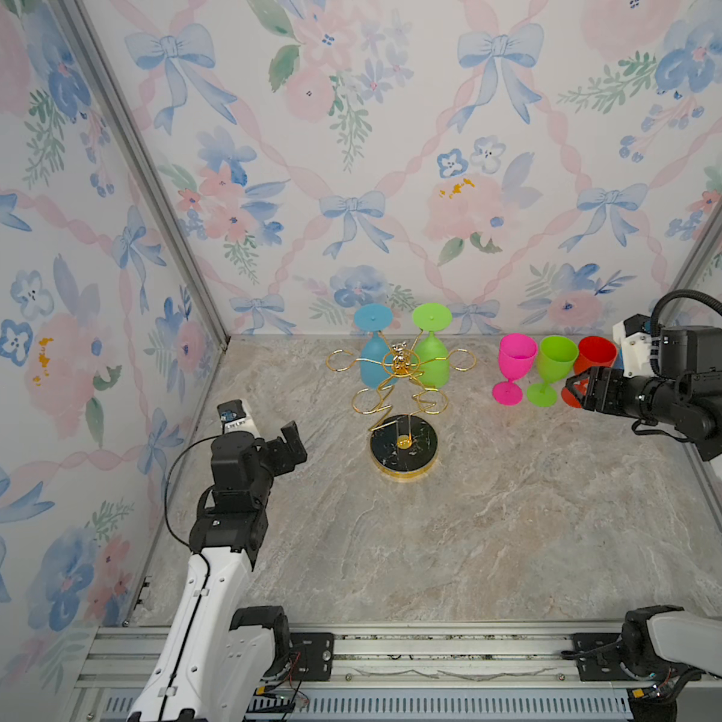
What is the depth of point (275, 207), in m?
0.983
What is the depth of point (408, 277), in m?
1.126
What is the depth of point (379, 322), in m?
0.838
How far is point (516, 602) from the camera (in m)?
0.817
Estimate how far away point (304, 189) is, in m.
0.953
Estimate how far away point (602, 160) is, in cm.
90.9
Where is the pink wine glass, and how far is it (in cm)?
(517, 355), 101.1 cm
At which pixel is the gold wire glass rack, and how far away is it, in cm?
(404, 446), 100.0 cm
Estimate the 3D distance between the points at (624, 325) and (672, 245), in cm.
54.4
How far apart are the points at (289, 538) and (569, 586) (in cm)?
54.2
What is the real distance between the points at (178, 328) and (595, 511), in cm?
101.8
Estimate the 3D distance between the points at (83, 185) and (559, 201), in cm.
90.2
